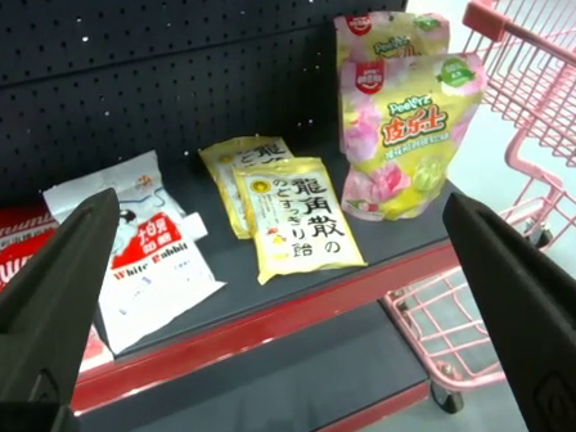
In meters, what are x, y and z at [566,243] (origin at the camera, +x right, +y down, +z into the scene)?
(0.802, 0.082, 1.296)

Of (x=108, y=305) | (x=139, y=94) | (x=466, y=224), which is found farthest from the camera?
(x=139, y=94)

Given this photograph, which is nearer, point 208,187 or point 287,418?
point 208,187

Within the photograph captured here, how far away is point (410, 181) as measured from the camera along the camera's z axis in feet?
1.804

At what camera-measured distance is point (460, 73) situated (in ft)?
1.651

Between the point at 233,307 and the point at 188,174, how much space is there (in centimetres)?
23.9

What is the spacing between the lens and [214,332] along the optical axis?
0.456m

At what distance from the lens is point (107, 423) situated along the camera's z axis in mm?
718

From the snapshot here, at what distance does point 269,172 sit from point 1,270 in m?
0.346

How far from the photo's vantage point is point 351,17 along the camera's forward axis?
1.941ft

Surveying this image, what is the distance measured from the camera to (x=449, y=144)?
1.771 ft

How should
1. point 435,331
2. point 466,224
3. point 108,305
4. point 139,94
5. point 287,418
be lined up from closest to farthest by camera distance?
point 466,224
point 108,305
point 139,94
point 287,418
point 435,331

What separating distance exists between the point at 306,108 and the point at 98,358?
47.7 cm

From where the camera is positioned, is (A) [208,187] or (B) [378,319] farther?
(B) [378,319]

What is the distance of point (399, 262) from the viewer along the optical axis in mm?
536

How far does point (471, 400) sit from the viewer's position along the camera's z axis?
93.8cm

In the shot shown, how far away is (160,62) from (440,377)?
748 millimetres

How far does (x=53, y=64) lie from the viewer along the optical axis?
47.2 centimetres

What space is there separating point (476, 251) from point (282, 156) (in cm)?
52.5

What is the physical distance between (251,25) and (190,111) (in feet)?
0.466

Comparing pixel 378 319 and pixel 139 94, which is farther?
pixel 378 319

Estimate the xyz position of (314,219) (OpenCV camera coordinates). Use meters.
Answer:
(0.031, 0.005, 0.542)

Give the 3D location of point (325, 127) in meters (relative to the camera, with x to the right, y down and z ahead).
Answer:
(0.060, -0.145, 0.710)
